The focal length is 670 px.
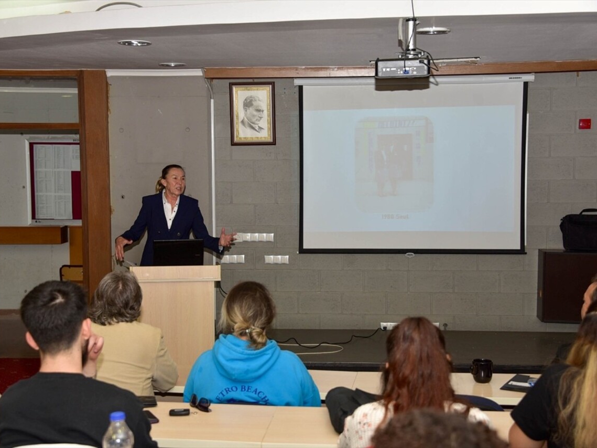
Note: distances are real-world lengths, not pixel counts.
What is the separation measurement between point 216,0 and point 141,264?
7.68 feet

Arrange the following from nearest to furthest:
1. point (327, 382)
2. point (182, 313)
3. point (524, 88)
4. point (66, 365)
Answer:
point (66, 365), point (327, 382), point (182, 313), point (524, 88)

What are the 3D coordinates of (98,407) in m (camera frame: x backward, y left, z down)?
(-1.81, 0.54, 0.50)

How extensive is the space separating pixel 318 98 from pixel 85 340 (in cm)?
434

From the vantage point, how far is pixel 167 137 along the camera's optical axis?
19.5ft

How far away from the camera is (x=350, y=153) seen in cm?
602

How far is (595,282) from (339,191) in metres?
3.21

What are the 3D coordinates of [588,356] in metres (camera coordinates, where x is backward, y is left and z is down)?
(-1.92, -0.84, 0.38)

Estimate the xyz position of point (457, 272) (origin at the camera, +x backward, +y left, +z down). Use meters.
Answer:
(-6.02, -1.43, 0.44)

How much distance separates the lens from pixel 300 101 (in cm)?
601

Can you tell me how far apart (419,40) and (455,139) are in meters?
1.58

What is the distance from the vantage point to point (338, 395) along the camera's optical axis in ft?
7.74

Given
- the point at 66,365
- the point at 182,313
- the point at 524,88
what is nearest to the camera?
the point at 66,365

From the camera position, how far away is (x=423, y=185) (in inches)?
235

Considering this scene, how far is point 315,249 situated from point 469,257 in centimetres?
139

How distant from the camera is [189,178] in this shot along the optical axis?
235 inches

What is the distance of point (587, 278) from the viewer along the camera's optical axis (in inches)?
222

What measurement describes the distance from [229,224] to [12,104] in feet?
7.98

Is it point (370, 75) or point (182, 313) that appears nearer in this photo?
point (182, 313)

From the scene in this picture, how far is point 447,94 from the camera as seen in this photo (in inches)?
233

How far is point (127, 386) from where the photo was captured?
286cm

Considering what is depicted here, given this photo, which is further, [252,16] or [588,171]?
[588,171]

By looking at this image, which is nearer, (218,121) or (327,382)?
(327,382)
